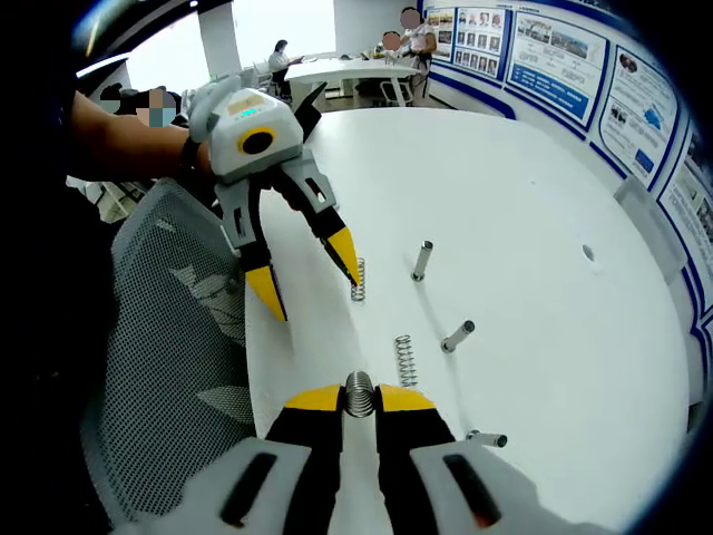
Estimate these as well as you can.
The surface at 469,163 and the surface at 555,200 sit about 22.6 cm from each other.
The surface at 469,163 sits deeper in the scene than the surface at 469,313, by 18.1 cm.
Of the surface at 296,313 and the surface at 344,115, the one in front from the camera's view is the surface at 296,313.
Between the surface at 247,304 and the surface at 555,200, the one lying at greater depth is the surface at 555,200.
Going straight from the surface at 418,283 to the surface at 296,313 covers 14.4 cm.
